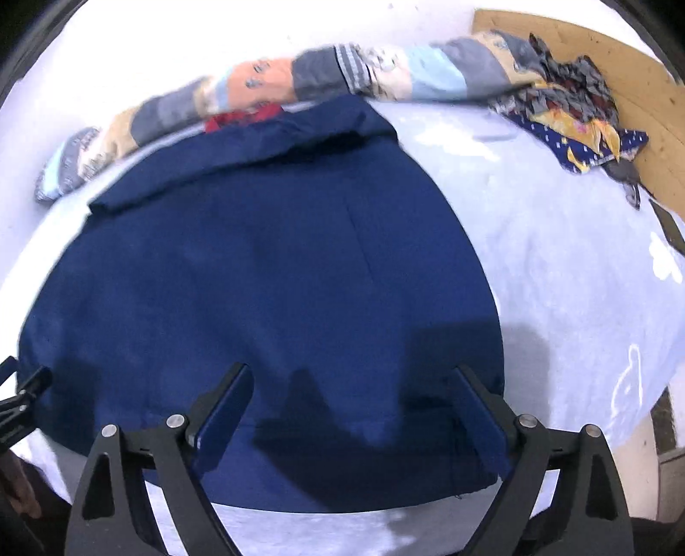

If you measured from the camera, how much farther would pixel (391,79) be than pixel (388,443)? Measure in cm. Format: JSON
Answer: {"result_cm": 34.8}
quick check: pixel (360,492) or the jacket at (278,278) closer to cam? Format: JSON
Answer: {"result": "pixel (360,492)"}
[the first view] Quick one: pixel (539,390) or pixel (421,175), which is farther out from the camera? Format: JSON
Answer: {"result": "pixel (421,175)"}
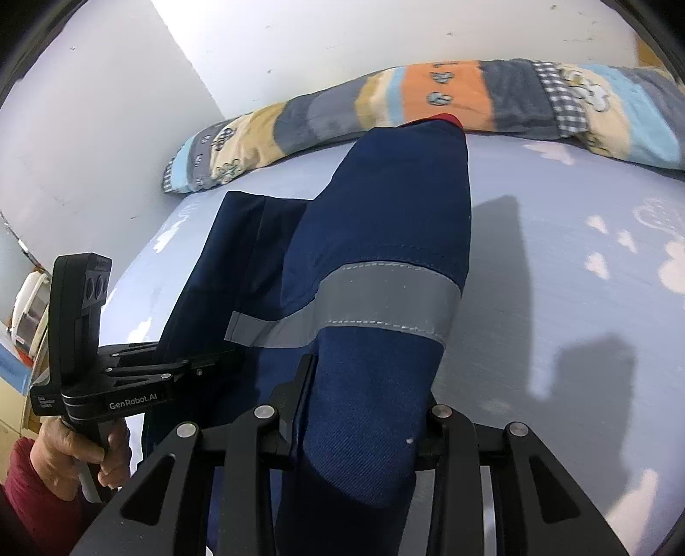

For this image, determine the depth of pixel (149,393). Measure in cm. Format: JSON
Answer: {"result_cm": 11.5}
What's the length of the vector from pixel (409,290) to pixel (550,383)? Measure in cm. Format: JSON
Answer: {"result_cm": 14.4}
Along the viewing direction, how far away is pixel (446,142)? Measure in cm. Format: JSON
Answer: {"result_cm": 13.3}
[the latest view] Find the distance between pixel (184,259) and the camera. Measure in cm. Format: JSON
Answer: {"result_cm": 49.0}
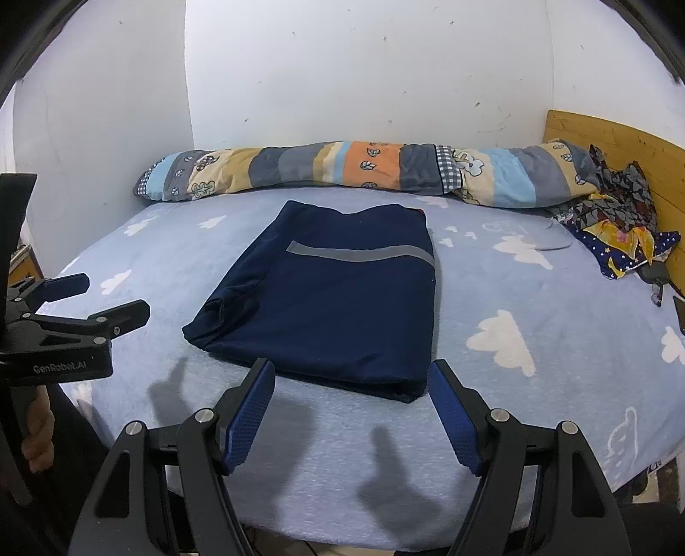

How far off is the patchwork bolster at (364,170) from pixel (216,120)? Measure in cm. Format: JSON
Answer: {"result_cm": 101.6}
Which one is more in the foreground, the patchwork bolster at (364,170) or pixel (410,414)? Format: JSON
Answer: {"result": "pixel (410,414)"}
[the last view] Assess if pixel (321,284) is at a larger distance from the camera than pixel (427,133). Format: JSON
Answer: {"result": false}
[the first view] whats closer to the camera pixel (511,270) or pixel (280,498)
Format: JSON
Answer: {"result": "pixel (280,498)"}
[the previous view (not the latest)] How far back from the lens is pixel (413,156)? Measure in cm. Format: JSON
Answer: {"result_cm": 12.1}
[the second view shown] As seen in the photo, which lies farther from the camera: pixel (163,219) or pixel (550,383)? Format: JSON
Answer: {"result": "pixel (163,219)"}
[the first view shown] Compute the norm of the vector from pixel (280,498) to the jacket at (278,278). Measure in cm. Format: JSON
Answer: {"result_cm": 13.9}
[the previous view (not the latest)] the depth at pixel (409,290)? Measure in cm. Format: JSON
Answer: {"result_cm": 8.6}
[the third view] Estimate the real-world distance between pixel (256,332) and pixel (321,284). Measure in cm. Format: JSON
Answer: {"result_cm": 9.6}
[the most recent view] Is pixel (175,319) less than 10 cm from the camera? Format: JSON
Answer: {"result": false}
